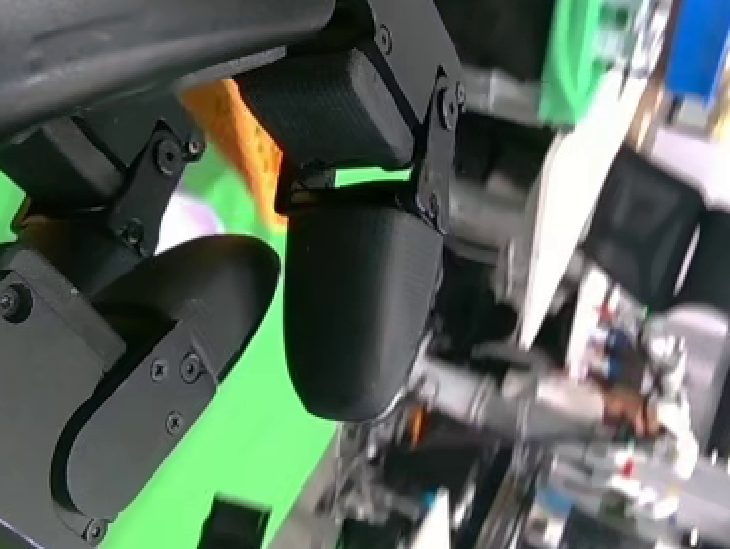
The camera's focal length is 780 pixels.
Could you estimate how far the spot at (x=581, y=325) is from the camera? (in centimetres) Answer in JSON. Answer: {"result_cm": 292}
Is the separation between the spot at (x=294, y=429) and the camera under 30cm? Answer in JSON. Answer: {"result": false}
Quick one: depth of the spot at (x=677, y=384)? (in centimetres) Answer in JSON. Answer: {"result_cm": 255}
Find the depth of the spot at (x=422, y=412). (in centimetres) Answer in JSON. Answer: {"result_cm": 320}
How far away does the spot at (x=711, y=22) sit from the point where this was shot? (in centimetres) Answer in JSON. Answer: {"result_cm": 104}
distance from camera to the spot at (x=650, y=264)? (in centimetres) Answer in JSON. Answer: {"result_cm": 209}
